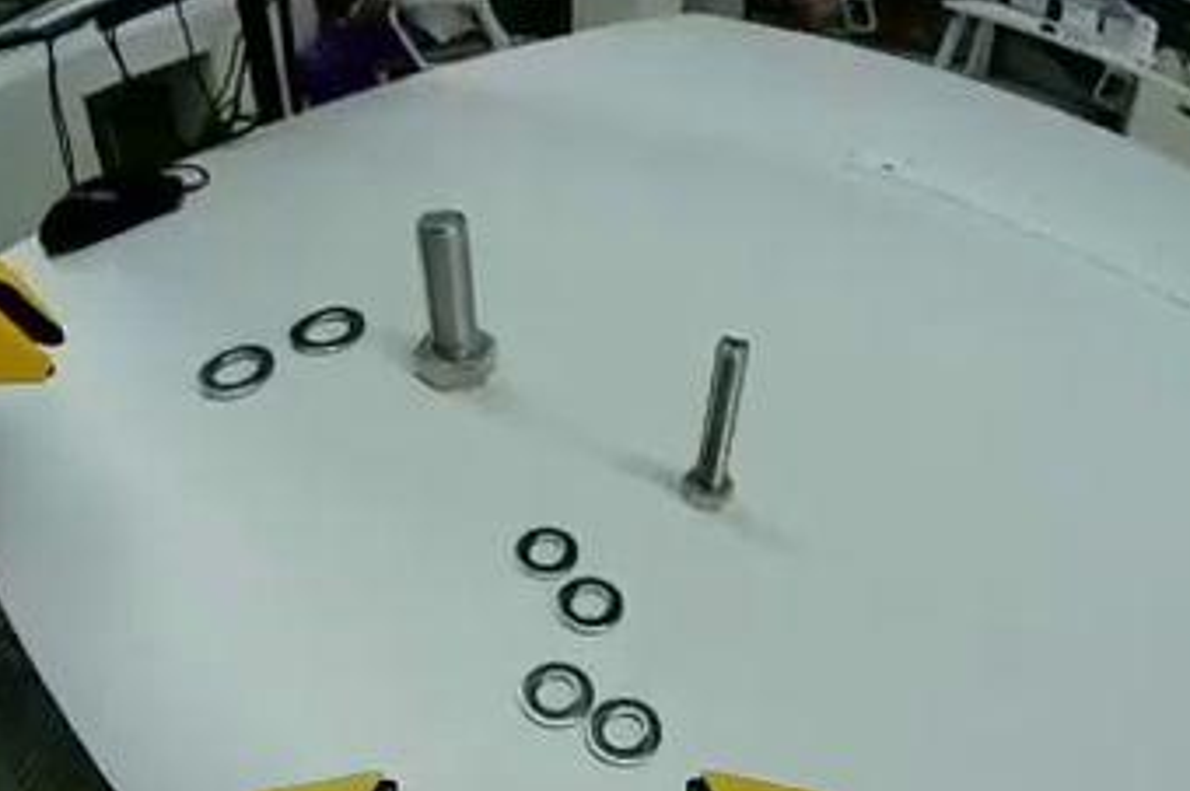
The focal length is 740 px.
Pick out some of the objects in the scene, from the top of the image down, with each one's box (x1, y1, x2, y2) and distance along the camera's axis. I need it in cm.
silver metal bolt: [413, 210, 497, 392]; 28.8 cm
metal washer: [287, 304, 364, 357]; 33.5 cm
silver metal bolt: [682, 336, 749, 511]; 24.1 cm
metal washer: [196, 343, 273, 399]; 31.2 cm

